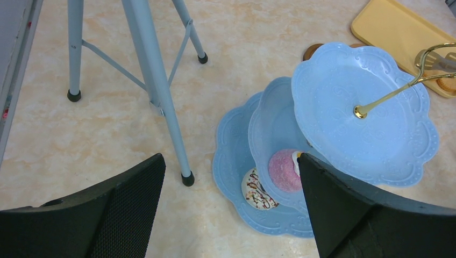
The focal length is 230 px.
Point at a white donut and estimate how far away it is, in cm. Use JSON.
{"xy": [258, 199], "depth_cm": 35.6}
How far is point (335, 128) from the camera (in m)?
0.220
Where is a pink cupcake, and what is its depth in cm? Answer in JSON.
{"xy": [284, 167], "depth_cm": 28.0}
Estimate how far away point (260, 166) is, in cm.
28.8
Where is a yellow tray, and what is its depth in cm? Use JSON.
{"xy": [388, 27], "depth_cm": 62.2}
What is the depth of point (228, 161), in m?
0.394
